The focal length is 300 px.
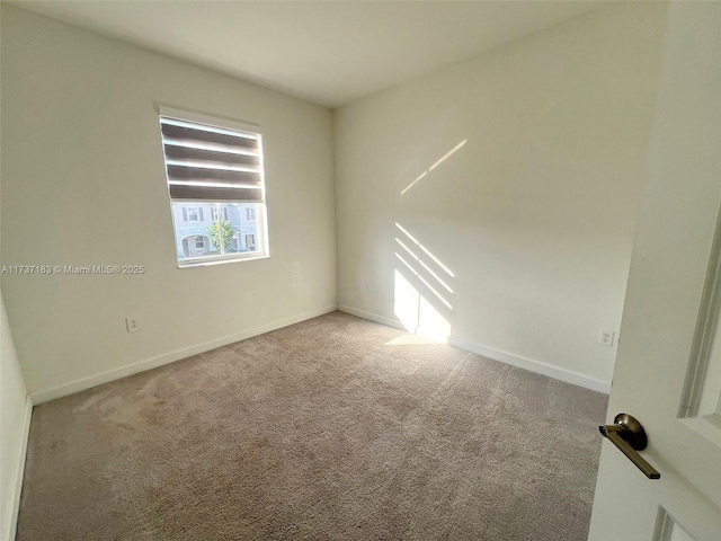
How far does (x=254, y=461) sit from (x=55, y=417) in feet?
5.00

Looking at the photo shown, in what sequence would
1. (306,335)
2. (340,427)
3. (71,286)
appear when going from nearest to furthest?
(340,427), (71,286), (306,335)

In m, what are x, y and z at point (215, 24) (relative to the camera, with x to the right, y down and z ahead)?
(-1.00, -1.70, 2.09)

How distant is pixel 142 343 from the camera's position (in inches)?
103

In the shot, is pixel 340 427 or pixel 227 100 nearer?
pixel 340 427

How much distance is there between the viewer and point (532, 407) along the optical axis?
82.7 inches

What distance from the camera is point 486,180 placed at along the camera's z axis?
262 cm

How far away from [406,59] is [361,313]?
2784 mm

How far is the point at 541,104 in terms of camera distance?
2266 millimetres

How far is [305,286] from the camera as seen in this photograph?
12.6 feet

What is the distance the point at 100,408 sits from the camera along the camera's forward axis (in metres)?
2.14

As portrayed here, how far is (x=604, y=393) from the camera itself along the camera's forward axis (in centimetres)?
223

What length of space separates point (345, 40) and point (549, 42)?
1484 mm

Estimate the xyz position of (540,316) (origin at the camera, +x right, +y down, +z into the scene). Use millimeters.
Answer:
(1482, 376, 2496)

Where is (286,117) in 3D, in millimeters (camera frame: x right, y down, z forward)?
(-819, -1694, 3357)

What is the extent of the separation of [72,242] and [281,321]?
1999 millimetres

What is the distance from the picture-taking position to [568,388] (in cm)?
232

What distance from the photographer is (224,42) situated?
7.56ft

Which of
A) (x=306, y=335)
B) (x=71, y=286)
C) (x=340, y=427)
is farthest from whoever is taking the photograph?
(x=306, y=335)

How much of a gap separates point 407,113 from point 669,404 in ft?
10.4

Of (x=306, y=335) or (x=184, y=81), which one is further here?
(x=306, y=335)

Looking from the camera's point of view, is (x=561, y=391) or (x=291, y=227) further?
(x=291, y=227)

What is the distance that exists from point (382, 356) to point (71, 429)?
2266 millimetres
